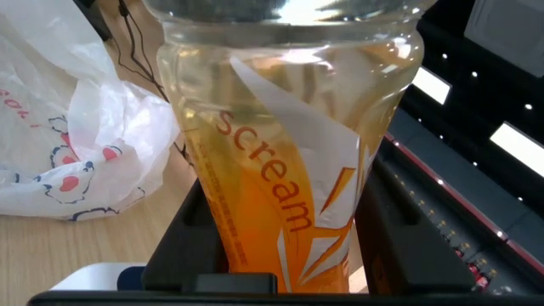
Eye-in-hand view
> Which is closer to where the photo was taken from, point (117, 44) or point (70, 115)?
point (70, 115)
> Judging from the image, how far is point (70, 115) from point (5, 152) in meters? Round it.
0.11
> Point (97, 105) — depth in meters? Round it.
0.31
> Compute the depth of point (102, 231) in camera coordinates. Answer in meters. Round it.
0.22
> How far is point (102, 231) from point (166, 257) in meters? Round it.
0.19
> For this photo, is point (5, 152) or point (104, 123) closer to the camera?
point (5, 152)
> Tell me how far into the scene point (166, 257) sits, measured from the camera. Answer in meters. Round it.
0.07
